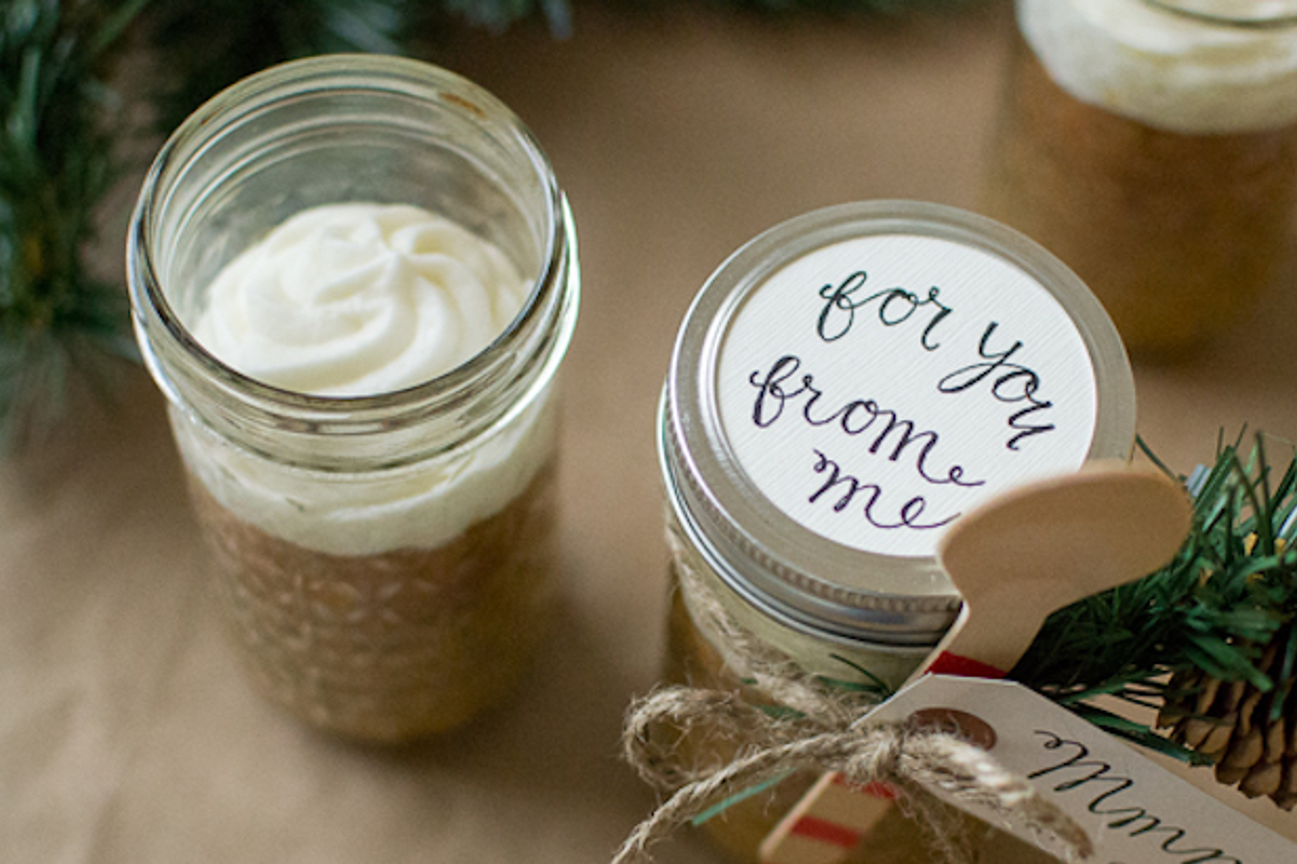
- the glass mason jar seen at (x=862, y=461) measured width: 67 millimeters
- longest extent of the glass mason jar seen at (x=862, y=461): 104 millimeters
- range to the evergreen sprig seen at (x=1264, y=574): 336 millimeters
